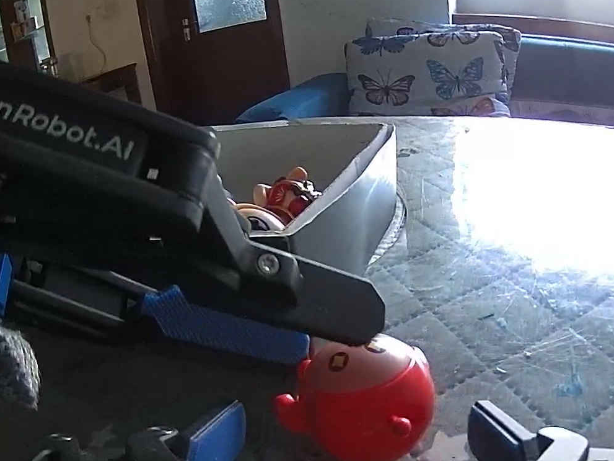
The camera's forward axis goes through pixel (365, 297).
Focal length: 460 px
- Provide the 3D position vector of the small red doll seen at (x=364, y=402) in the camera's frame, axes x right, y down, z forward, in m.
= 0.003, 0.031, 0.133
